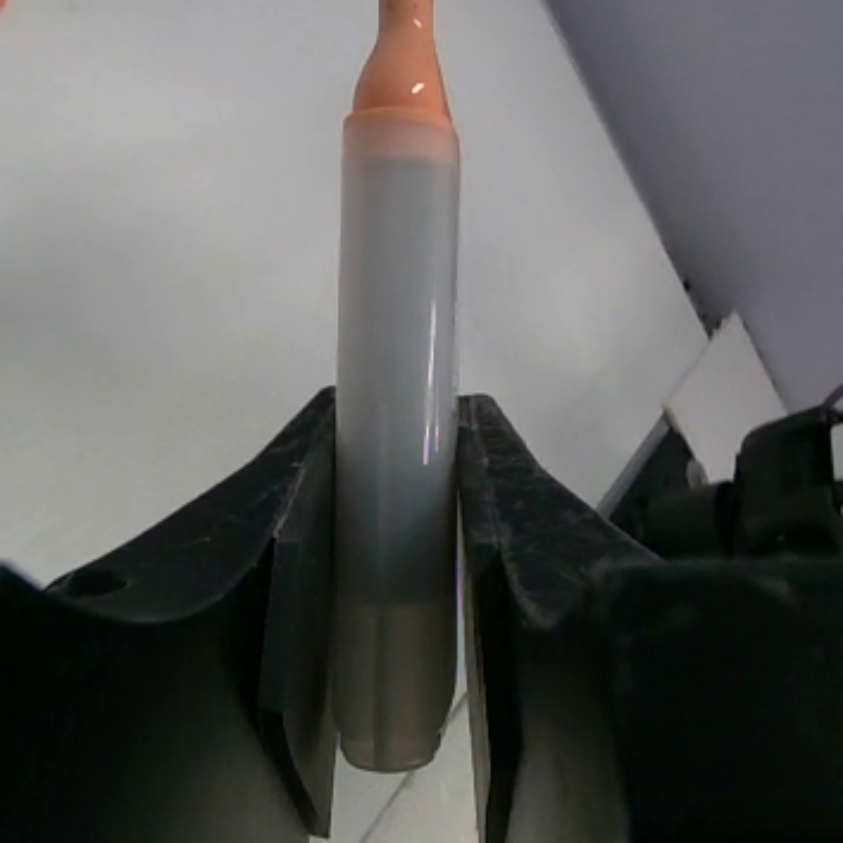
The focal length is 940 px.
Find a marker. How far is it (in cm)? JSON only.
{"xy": [396, 363], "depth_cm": 11.4}
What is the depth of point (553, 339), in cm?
58.4
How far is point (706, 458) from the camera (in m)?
0.683
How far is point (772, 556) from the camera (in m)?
0.482
